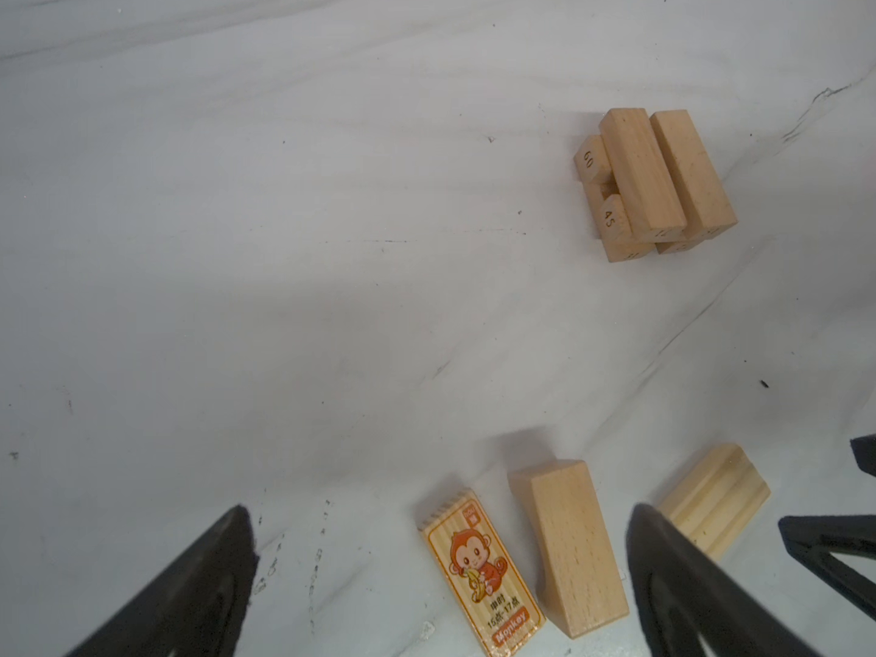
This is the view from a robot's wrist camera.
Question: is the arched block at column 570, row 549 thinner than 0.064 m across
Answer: yep

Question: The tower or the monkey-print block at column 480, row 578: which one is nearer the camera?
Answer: the monkey-print block

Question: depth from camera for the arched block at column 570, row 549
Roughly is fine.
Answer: 0.18 m

